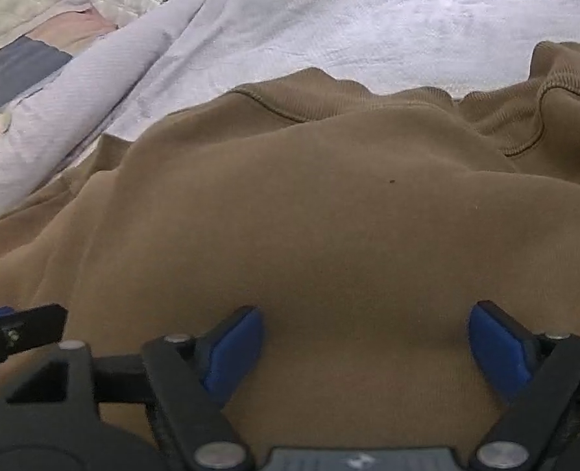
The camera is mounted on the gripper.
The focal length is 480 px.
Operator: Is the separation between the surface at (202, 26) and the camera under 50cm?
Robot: No.
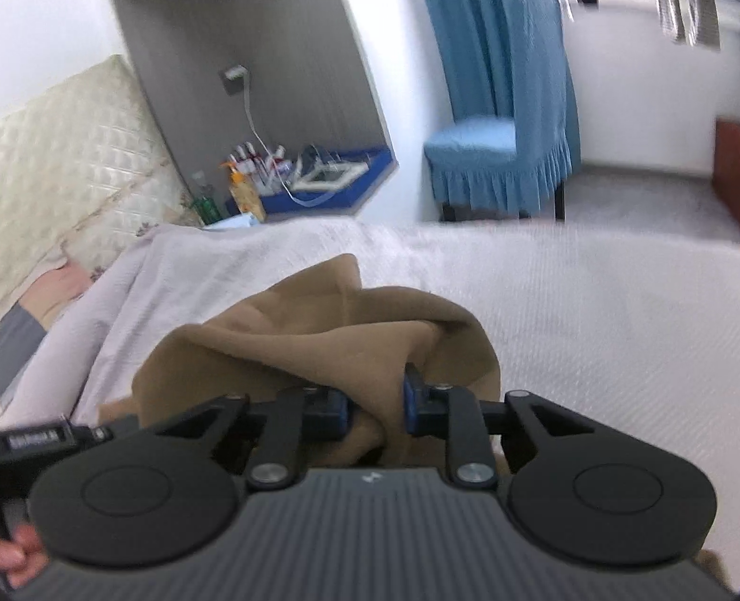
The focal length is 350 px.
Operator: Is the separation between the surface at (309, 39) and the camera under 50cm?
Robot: No.
